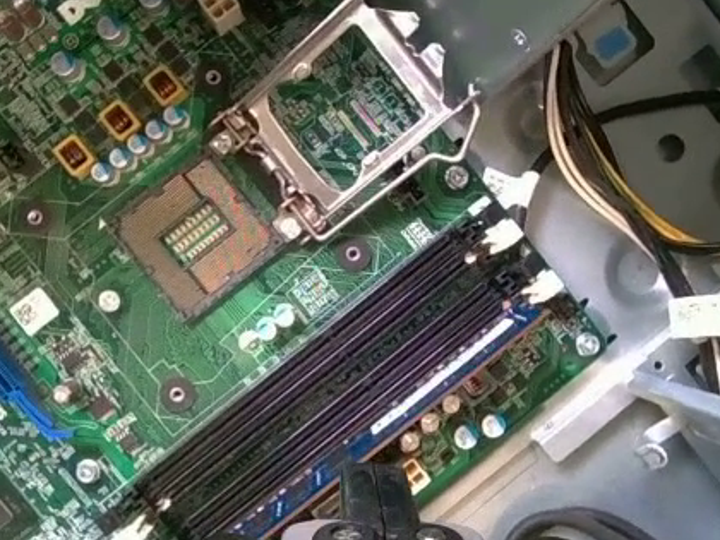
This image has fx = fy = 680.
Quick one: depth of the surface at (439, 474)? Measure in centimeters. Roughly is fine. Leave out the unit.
23
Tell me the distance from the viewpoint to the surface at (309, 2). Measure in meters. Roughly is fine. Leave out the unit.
0.23
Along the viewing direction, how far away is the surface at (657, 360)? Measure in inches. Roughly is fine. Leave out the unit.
10
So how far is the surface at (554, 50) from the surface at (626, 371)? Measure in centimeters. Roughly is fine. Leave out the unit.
11
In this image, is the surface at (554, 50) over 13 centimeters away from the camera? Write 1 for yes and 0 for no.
1
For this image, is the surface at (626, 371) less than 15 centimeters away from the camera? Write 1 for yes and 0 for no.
0
